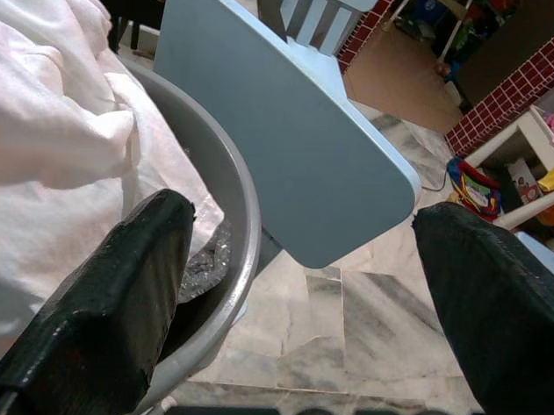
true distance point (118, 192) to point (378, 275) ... 43.7 inches
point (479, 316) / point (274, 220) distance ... 15.2 inches
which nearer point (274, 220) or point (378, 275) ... Point (274, 220)
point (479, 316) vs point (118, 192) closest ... Point (479, 316)
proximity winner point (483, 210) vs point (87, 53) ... Point (87, 53)
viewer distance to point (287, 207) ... 17.2 inches
